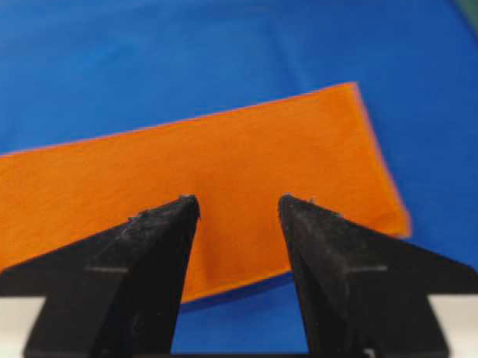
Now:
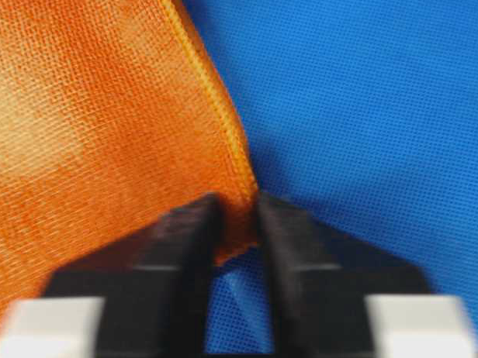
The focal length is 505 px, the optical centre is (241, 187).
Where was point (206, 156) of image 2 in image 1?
[387, 201]
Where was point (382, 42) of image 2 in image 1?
[476, 168]
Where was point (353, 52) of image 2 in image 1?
[461, 170]
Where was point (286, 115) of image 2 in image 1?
[426, 192]
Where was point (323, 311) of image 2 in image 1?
on the gripper
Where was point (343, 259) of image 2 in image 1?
on the gripper
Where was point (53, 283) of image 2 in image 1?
on the gripper
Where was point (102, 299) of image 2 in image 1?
on the gripper
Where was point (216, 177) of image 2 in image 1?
[392, 211]
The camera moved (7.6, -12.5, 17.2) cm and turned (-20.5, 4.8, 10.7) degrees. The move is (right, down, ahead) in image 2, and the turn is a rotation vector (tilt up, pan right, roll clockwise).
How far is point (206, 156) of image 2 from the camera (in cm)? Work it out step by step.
Match in image 1: (387, 201)
Lens distortion: small
With the camera's turn undone = (387, 201) rotated by (20.5, -4.8, -10.7) degrees = (332, -9)
Disparity in y = -9 - 156 = -165 px
Pixels from centre = -9 - 187 = -196 px
Depth = (focal length * move down - pixels from centre * move ahead) / disparity = (505 * (-12.5) - (-196) * 17.2) / (-165) = (-6312.5 - (-3371.2)) / (-165) = -2941.3 / (-165) = 17.8 cm
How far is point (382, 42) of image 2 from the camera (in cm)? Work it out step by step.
Match in image 1: (476, 168)
Lens distortion: small
With the camera's turn undone = (476, 168) rotated by (20.5, -4.8, -10.7) degrees = (421, -63)
Disparity in y = -63 - 42 = -105 px
Pixels from centre = -63 - 187 = -250 px
Depth = (focal length * move down - pixels from centre * move ahead) / disparity = (505 * (-12.5) - (-250) * 17.2) / (-105) = (-6312.5 - (-4300)) / (-105) = -2012.5 / (-105) = 19.2 cm
